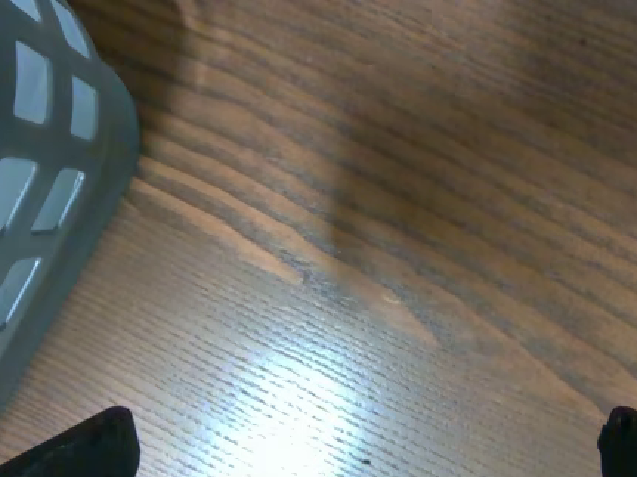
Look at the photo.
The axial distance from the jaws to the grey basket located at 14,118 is 52 millimetres.
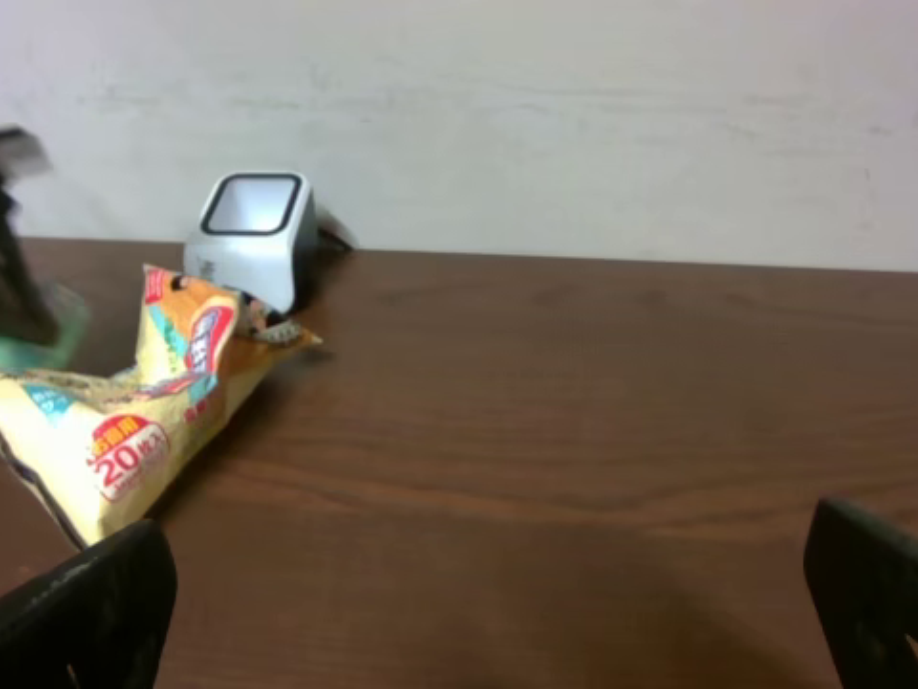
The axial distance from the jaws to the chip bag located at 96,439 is 173 millimetres.
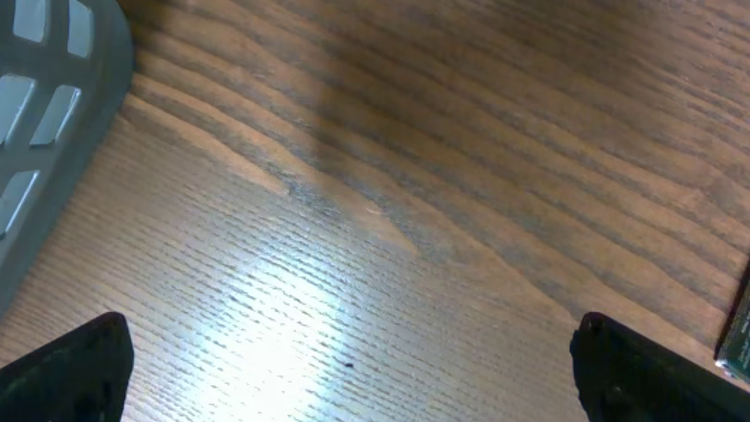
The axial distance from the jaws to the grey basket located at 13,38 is 52 millimetres.
